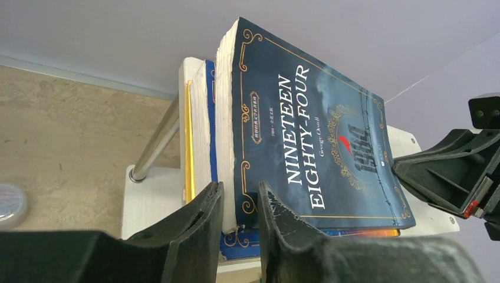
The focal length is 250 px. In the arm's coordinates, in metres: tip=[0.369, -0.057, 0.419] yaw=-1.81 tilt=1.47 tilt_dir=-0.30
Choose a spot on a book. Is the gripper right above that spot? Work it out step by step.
Book: pixel (302, 141)
Spot straight below the gripper: (240, 186)
Gap right in the picture ~ 0.048 m
Gap up in the picture ~ 0.048 m
Picture right, in the arm's axes = (cos(yaw), sin(yaw)) = (cos(-1.81), sin(-1.81)) = (-0.237, -0.972)
Picture up, in the arm's axes = (-sin(yaw), cos(yaw)) = (0.972, -0.237)
Move = gap right * picture right + gap up * picture up = 0.048 * (-0.237, -0.972) + 0.048 * (0.972, -0.237) = (0.035, -0.058) m
New position = tip + move = (0.369, -0.057) + (0.035, -0.058) = (0.404, -0.115) m
Distance to move = sqrt(0.035**2 + (-0.058)**2) = 0.068 m
Lined up (within 0.02 m)? 0.068 >= 0.02, so no
